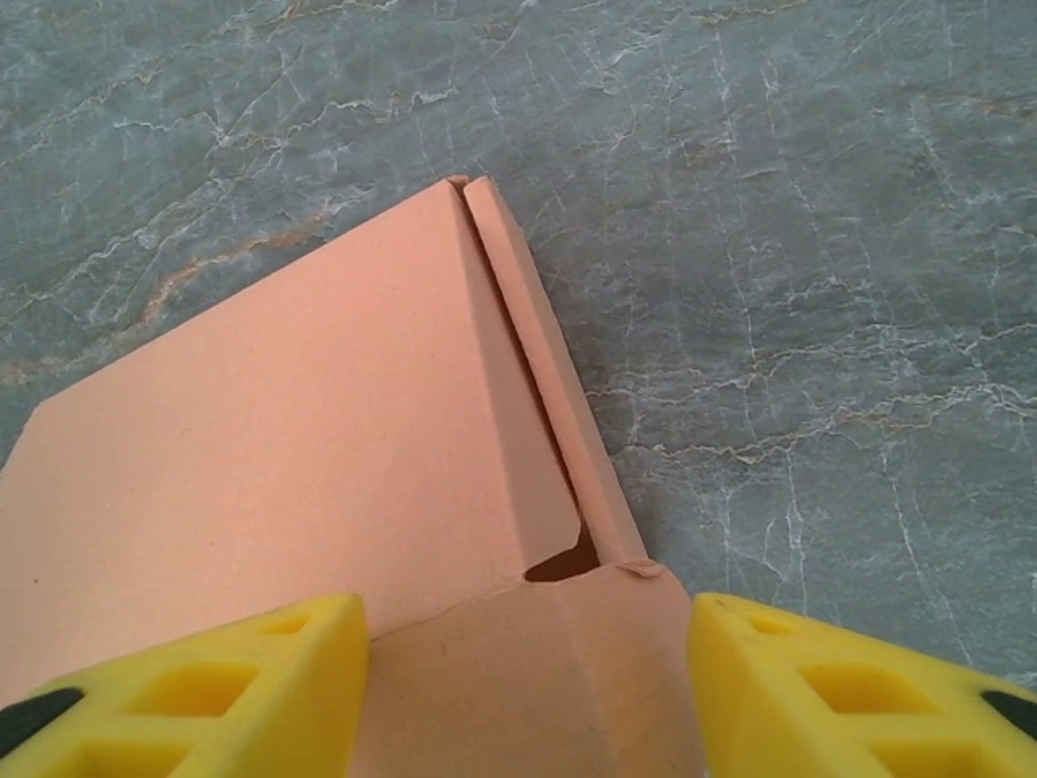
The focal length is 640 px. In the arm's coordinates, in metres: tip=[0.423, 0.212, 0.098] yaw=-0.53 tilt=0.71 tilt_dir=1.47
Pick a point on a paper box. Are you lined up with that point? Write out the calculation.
Paper box: at (368, 425)
Where the gripper would land if lowered straight down: (527, 622)
Offset right in the picture: about -0.036 m
Offset up in the picture: about 0.032 m
Picture right, in the arm's axes = (cos(yaw), sin(yaw)) = (cos(-0.53), sin(-0.53)) = (0.863, -0.506)
Picture up, in the arm's axes = (-sin(yaw), cos(yaw)) = (0.506, 0.863)
Move = offset right * picture right + offset up * picture up = -0.036 * (0.863, -0.506) + 0.032 * (0.506, 0.863) = (-0.015, 0.046) m
Target = tip + move = (0.423, 0.212) + (-0.015, 0.046) = (0.408, 0.258) m
Distance to move = sqrt((-0.015)^2 + 0.046^2) = 0.048 m
Lined up (within 0.02 m)? 0.048 >= 0.02, so no
